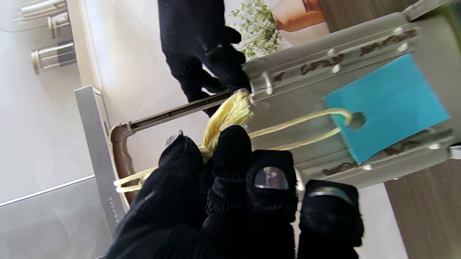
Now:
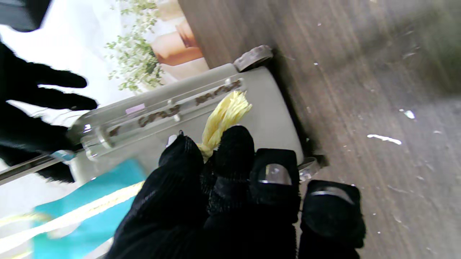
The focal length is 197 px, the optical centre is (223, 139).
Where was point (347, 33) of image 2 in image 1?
out of view
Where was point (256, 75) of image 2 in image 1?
[430, 26]
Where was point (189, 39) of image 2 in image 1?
[310, 2]
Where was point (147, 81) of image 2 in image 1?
[265, 47]
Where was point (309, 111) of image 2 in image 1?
out of view
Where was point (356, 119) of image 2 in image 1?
out of view
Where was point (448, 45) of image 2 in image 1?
out of view
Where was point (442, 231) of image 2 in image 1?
out of view
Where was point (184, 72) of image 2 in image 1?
[302, 39]
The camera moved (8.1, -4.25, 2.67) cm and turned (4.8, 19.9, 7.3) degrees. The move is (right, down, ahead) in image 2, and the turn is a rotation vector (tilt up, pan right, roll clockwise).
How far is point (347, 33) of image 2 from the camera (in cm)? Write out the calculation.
Match in image 1: out of view, so can't triangulate
Estimated depth ≈ 16.8 cm
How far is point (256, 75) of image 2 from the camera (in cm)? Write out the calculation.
Match in image 1: (430, 26)
Lens distortion: too large to triangulate
Estimated depth ≈ 24.5 cm
